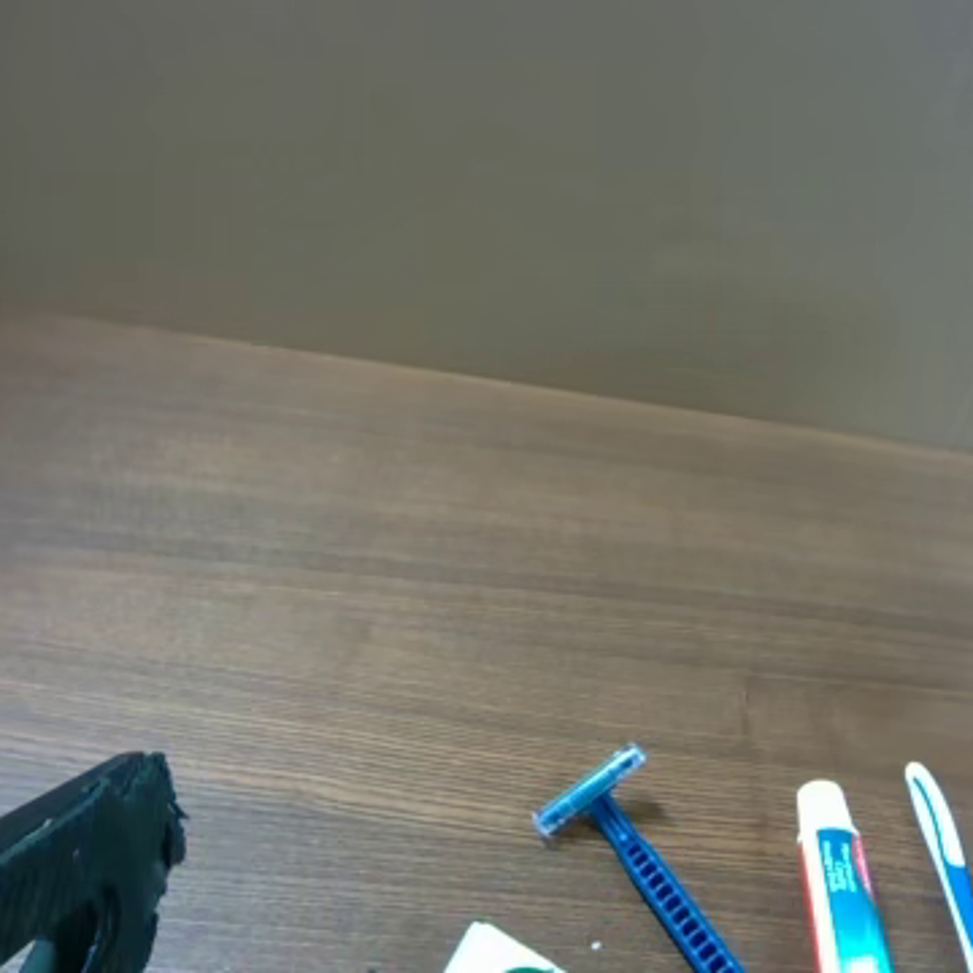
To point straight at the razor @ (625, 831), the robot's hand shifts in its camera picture down.
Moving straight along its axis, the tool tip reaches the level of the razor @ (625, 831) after 6 inches.
